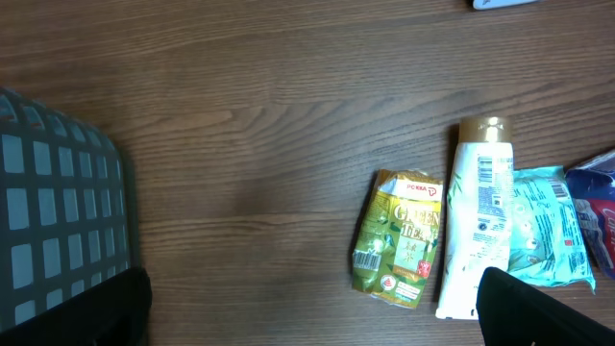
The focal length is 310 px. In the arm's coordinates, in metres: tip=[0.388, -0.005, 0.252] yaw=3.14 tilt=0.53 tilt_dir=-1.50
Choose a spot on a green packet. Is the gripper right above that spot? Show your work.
Green packet: pixel (394, 254)
Going straight down, the gripper lands at: (317, 221)
Gap right in the image ≈ 0.079 m
Gap up in the image ≈ -0.030 m
Image right, in the arm's axes = (cos(yaw), sin(yaw)) = (cos(3.14), sin(3.14)) = (-1.000, 0.002)
Image up, in the arm's axes = (-sin(yaw), cos(yaw)) = (-0.002, -1.000)
Move = gap right × image right + gap up × image up = 0.079 × (-1.000, 0.002) + (-0.030) × (-0.002, -1.000) = (-0.079, 0.030) m
Goal = tip + move = (0.388, -0.005) + (-0.079, 0.030) = (0.309, 0.025) m
Distance to move = √((-0.079)² + 0.030²) = 0.085 m
Lined up (within 0.02 m)? 0.085 ≥ 0.02, so no
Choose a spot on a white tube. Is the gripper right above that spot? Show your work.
White tube: pixel (479, 215)
Going straight down, the gripper lands at: (317, 221)
Gap right in the image ≈ 0.162 m
Gap up in the image ≈ 0.010 m
Image right, in the arm's axes = (cos(yaw), sin(yaw)) = (cos(3.14), sin(3.14)) = (-1.000, 0.002)
Image up, in the arm's axes = (-sin(yaw), cos(yaw)) = (-0.002, -1.000)
Move = gap right × image right + gap up × image up = 0.162 × (-1.000, 0.002) + 0.010 × (-0.002, -1.000) = (-0.162, -0.010) m
Goal = tip + move = (0.388, -0.005) + (-0.162, -0.010) = (0.226, -0.015) m
Distance to move = √((-0.162)² + (-0.010)²) = 0.162 m
Lined up (within 0.02 m)? 0.162 ≥ 0.02, so no
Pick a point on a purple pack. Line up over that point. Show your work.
Purple pack: pixel (590, 178)
Going straight down, the gripper lands at: (317, 221)
Gap right in the image ≈ 0.266 m
Gap up in the image ≈ 0.048 m
Image right, in the arm's axes = (cos(yaw), sin(yaw)) = (cos(3.14), sin(3.14)) = (-1.000, 0.002)
Image up, in the arm's axes = (-sin(yaw), cos(yaw)) = (-0.002, -1.000)
Move = gap right × image right + gap up × image up = 0.266 × (-1.000, 0.002) + 0.048 × (-0.002, -1.000) = (-0.266, -0.047) m
Goal = tip + move = (0.388, -0.005) + (-0.266, -0.047) = (0.122, -0.052) m
Distance to move = √((-0.266)² + (-0.047)²) = 0.270 m
Lined up to begin with (within 0.02 m)? 0.270 ≥ 0.02, so no
